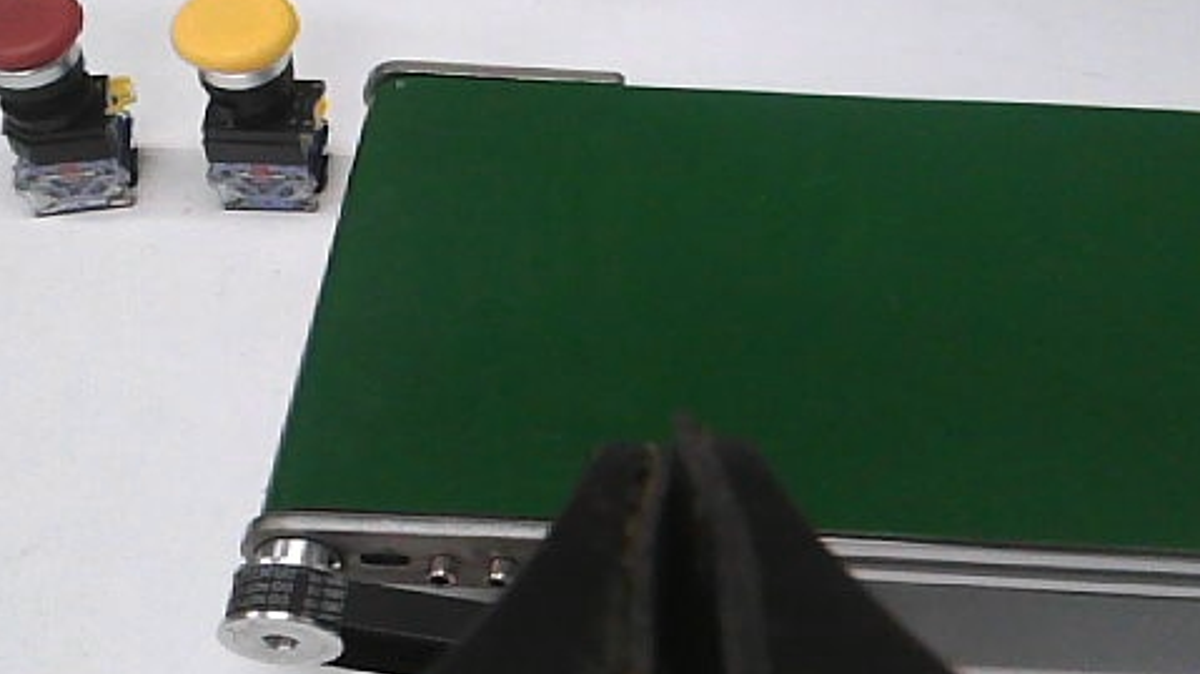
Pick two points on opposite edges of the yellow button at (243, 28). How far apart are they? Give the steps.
Physical size ≈ 3.7 cm
Edge pixels: (174, 28), (296, 28)
Size in pixels = 296 - 174 = 122 px
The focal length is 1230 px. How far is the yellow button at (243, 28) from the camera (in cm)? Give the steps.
Depth = focal length · physical size / size in pixels = 1230 · 3.7 / 122 = 37.3 cm
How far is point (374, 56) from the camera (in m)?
0.48
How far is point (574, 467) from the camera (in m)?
0.30
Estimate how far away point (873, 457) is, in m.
0.30
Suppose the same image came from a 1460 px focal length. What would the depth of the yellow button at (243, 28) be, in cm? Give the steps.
Depth = focal length · physical size / size in pixels = 1460 · 3.7 / 122 = 44.3 cm
